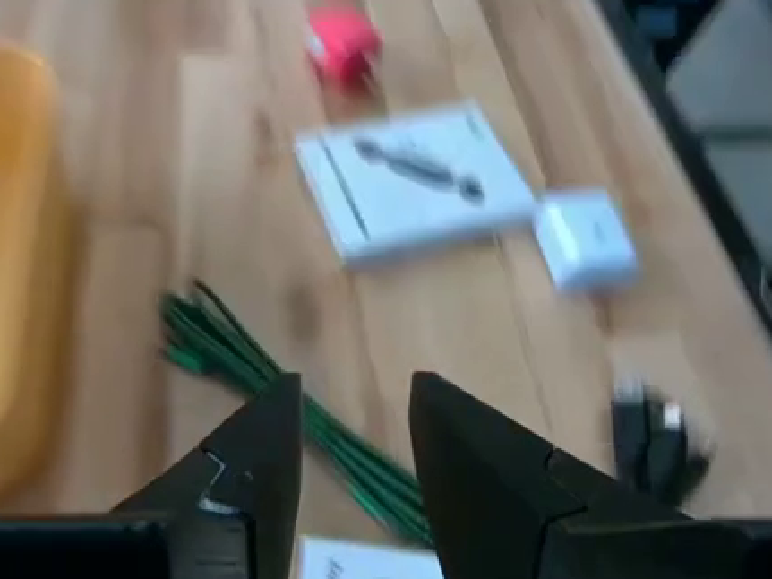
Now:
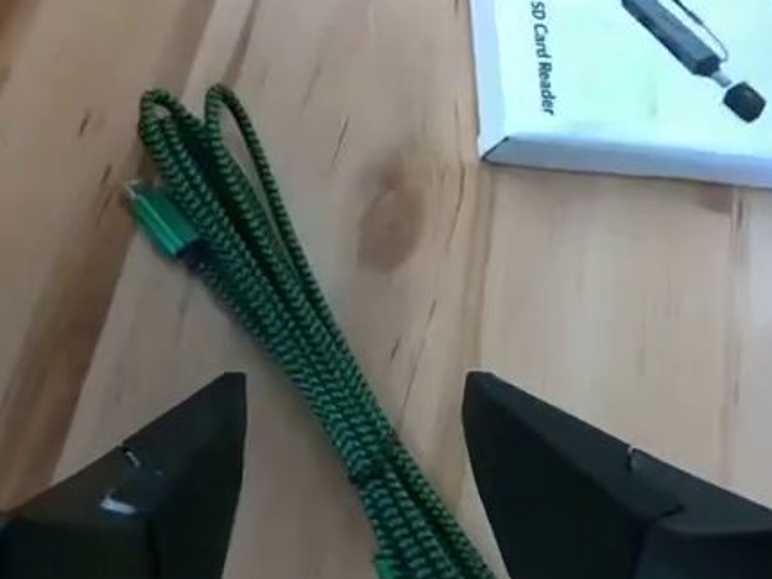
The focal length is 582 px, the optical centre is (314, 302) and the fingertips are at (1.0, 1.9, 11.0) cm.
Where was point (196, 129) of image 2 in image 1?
[192, 308]
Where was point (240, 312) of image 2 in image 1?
[243, 389]
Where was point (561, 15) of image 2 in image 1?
[357, 183]
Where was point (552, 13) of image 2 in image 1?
[351, 183]
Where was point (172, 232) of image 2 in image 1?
[193, 360]
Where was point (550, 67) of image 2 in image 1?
[359, 211]
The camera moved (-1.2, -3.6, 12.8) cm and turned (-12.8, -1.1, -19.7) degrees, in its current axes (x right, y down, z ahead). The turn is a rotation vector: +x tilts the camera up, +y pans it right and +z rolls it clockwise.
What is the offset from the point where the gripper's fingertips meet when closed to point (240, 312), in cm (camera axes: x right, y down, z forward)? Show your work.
Match in image 1: (243, 389)
Lens distortion: small
Without the rotation = (243, 389) rotated by (12.8, 1.1, 19.7) degrees = (252, 234)
Parallax in y = 234 - 312 = -78 px
Pixels from centre = 234 - 302 = -68 px
Depth = (focal length × move down - pixels from centre × move ahead) / parallax = (582 × (-3.6) - (-68) × 12.8) / (-78) = (-2095.2 - (-870.4)) / (-78) = -1224.8 / (-78) = 15.7 cm
Right of the camera = (x - centre x) × depth / focal length = (240 - 314) × 15.7 / 582 = -2.0 cm
Down from the camera = (y - centre y) × depth / focal length = (312 - 302) × 15.7 / 582 = 0.3 cm
From the fingertips = (right, down, depth) - fingertips = (-2.0, 0.3, 15.7) - (1.0, 1.9, 11.0) = (-3.0, -1.6, 4.7) cm
If I closed now, would that point be between the fingertips? no
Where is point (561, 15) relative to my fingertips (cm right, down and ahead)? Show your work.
Match in image 1: (357, 183)
Lens distortion: small
Without the rotation = (357, 183) rotated by (12.8, 1.1, 19.7) degrees = (435, 67)
Parallax in x = 435 - 561 = -126 px
Pixels from centre = 435 - 314 = 121 px
Depth = (focal length × move right - pixels from centre × move ahead) / parallax = (582 × (-1.2) - 121 × 12.8) / (-126) = (-698.4 - 1548.8) / (-126) = -2247.2 / (-126) = 17.8 cm
Right of the camera = (x - centre x) × depth / focal length = (561 - 314) × 17.8 / 582 = 7.6 cm
Down from the camera = (y - centre y) × depth / focal length = (15 - 302) × 17.8 / 582 = -8.8 cm
From the fingertips = (right, down, depth) - fingertips = (7.6, -8.8, 17.8) - (1.0, 1.9, 11.0) = (6.6, -10.7, 6.8) cm
If I closed now, would that point be between the fingertips? no
